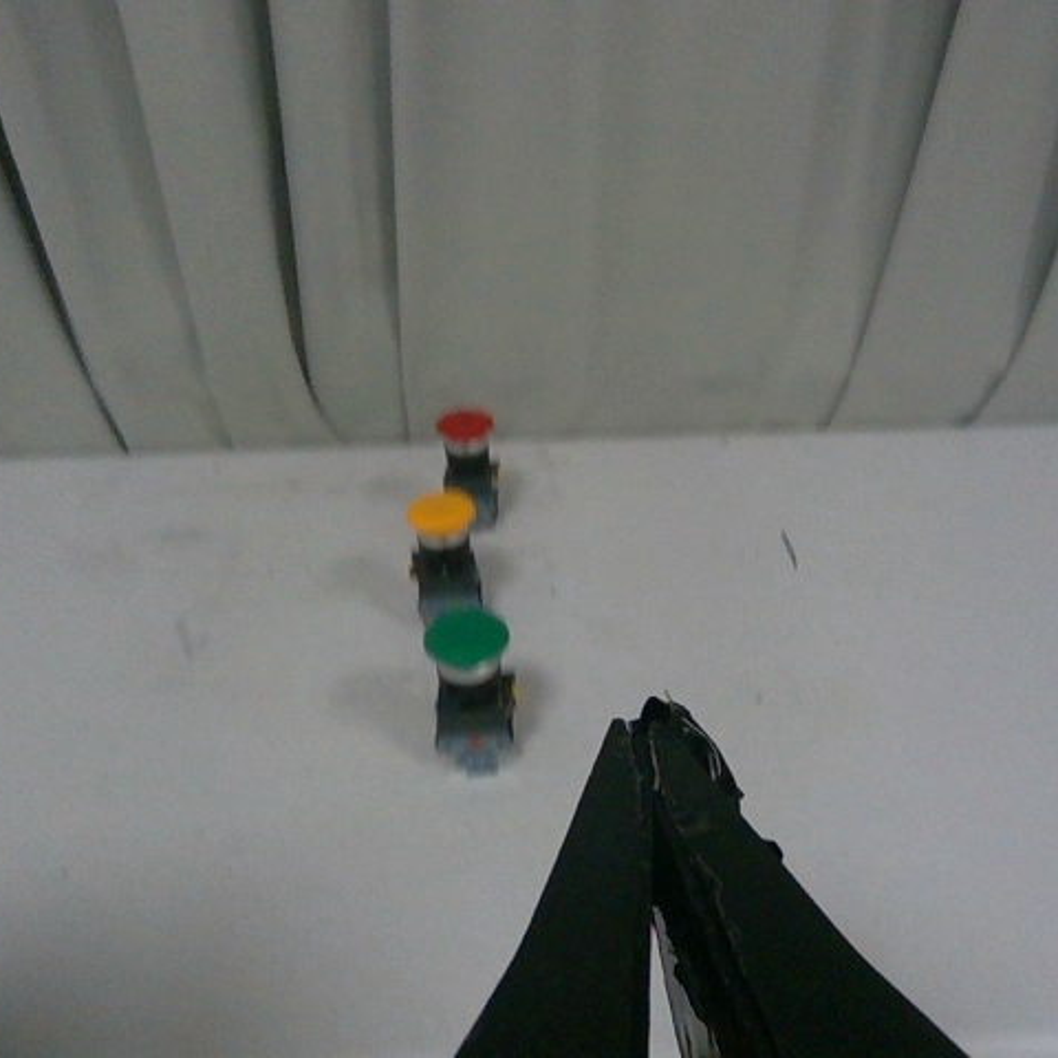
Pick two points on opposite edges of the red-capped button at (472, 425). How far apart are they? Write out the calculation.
Real size: about 3.6 cm
Endpoints: (437, 425), (492, 425)
Size in the image = 492 - 437 = 55 px
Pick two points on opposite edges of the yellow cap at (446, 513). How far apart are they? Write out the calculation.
Real size: about 3.6 cm
Endpoints: (408, 513), (474, 513)
Size in the image = 474 - 408 = 66 px
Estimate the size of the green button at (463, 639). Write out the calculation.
Real size: about 3.8 cm
Endpoints: (424, 639), (508, 639)
Size in the image = 508 - 424 = 84 px
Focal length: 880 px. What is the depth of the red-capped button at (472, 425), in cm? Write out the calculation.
Depth = focal length * real size / size in the image = 880 * 3.6 / 55 = 57.6 cm
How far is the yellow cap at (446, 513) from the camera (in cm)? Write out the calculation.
Depth = focal length * real size / size in the image = 880 * 3.6 / 66 = 48.0 cm
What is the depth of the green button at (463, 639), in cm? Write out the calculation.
Depth = focal length * real size / size in the image = 880 * 3.8 / 84 = 39.8 cm
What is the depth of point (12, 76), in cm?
51.0
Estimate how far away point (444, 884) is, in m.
0.371
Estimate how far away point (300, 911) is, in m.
0.362
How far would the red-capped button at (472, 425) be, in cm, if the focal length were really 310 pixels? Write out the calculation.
Depth = focal length * real size / size in the image = 310 * 3.6 / 55 = 20.3 cm
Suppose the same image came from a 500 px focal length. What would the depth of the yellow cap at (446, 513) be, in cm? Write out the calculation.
Depth = focal length * real size / size in the image = 500 * 3.6 / 66 = 27.3 cm
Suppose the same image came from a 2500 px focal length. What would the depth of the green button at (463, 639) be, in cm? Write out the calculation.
Depth = focal length * real size / size in the image = 2500 * 3.8 / 84 = 113.1 cm
